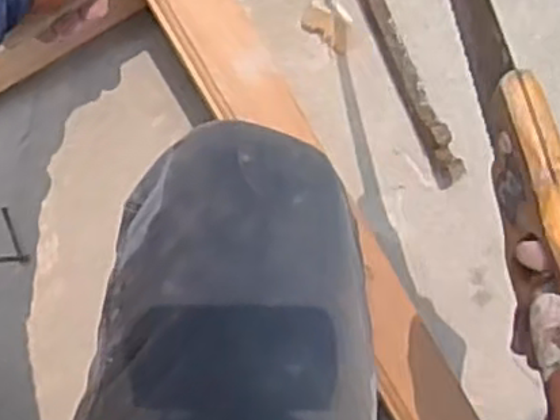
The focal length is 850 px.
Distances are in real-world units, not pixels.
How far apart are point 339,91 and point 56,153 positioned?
231mm

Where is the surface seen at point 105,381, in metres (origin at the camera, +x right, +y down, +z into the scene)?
(-0.095, 0.092, 0.457)

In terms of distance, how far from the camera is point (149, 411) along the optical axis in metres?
0.440

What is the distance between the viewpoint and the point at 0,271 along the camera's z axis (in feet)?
2.178

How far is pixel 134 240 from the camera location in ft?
1.561

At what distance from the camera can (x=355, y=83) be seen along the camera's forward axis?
686 millimetres

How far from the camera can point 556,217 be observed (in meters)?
0.390

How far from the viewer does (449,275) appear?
27.73 inches

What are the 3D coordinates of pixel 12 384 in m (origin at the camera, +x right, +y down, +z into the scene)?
(-0.214, 0.138, 0.675)

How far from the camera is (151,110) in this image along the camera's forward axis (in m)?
0.667

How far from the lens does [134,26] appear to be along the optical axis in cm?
66.0

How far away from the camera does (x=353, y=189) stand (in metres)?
0.694

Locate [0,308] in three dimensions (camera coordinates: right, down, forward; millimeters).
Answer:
(-222, 78, 668)
